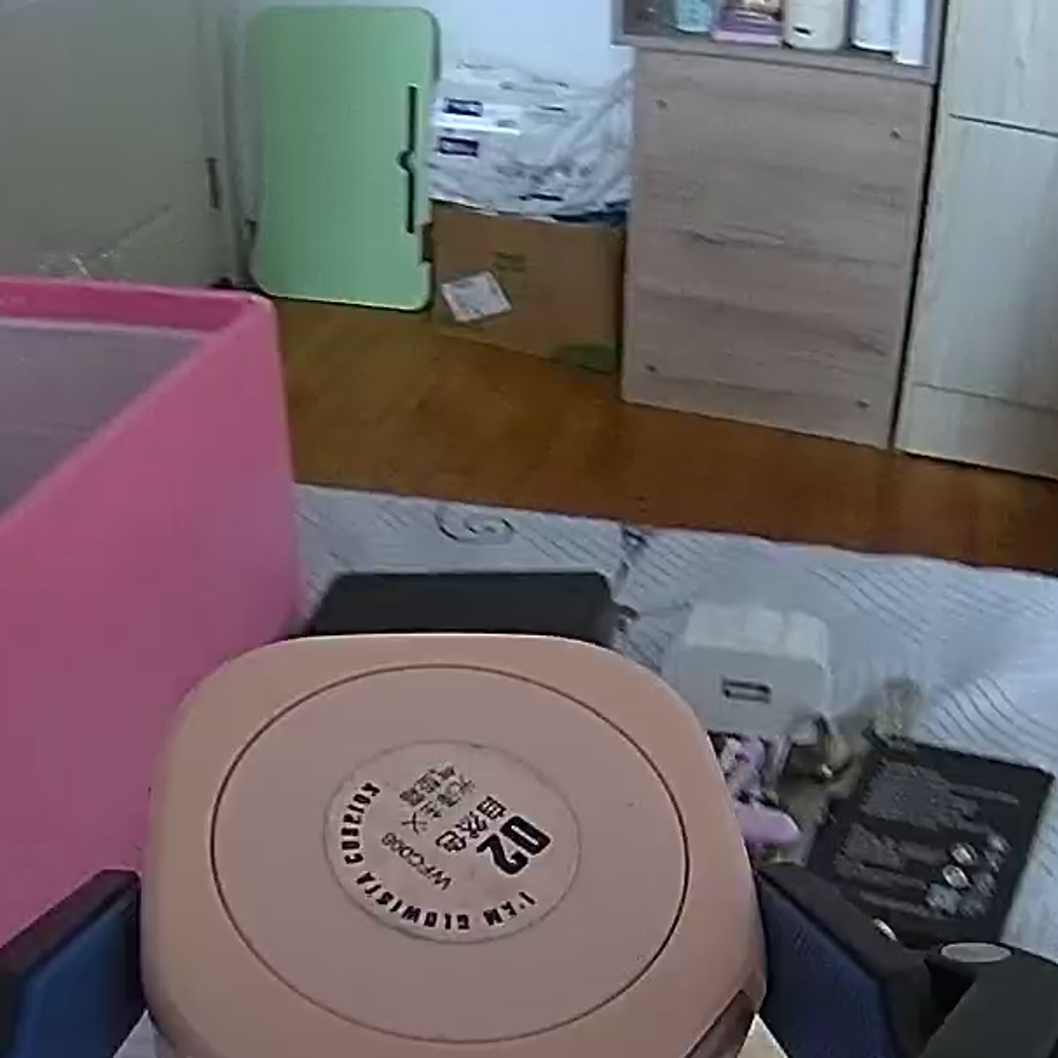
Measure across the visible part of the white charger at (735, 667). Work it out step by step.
Actual span ≈ 4.4 cm
Opposite edges: (663, 652), (834, 688)
Span in pixels = √((834 - 663)² + (688 - 652)²) = 175 px
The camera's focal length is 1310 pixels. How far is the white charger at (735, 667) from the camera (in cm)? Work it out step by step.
Depth = focal length × actual span / span in pixels = 1310 × 4.4 / 175 = 32.9 cm
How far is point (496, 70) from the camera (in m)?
2.057
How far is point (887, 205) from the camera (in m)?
1.749
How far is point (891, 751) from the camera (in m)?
0.307
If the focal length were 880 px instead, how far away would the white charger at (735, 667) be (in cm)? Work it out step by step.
Depth = focal length × actual span / span in pixels = 880 × 4.4 / 175 = 22.1 cm
